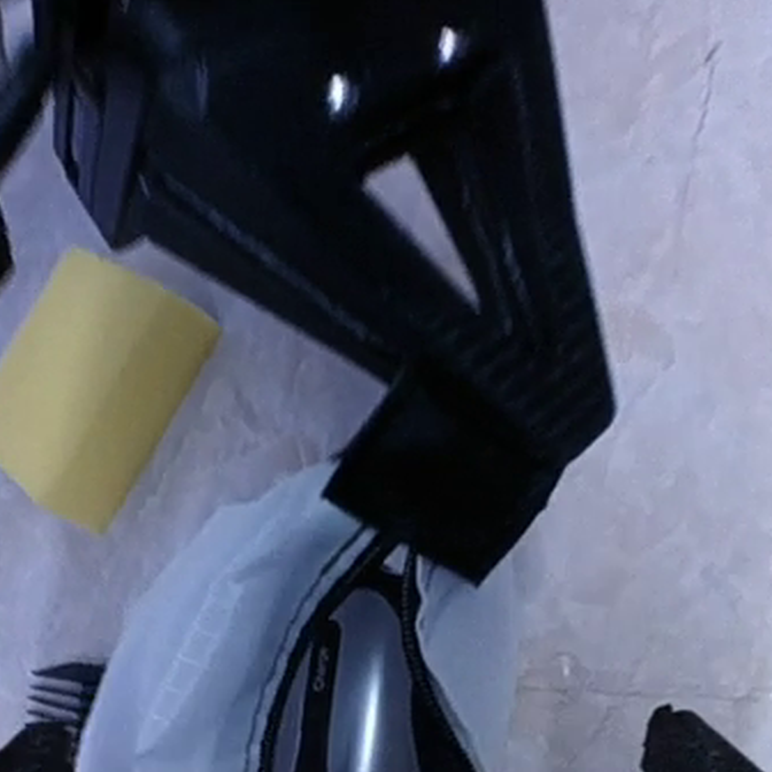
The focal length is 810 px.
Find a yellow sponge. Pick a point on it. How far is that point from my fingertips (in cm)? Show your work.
Where the fingertips would meet: at (359, 766), depth ≈ 9.4 cm
Yellow sponge: at (99, 368), depth ≈ 25.8 cm
Ahead = object depth - fingertip depth = 25.8 - 9.4 = 16.4 cm
Right of the fingertips ≈ -8.3 cm
Down from the fingertips ≈ -4.9 cm
Straight-line distance = √(ahead² + right² + down²) = √(16.4² + (-8.3)² + (-4.9)²) = 19.0 cm
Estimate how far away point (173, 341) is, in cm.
26.4
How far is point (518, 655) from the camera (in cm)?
18.6
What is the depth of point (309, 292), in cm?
11.8
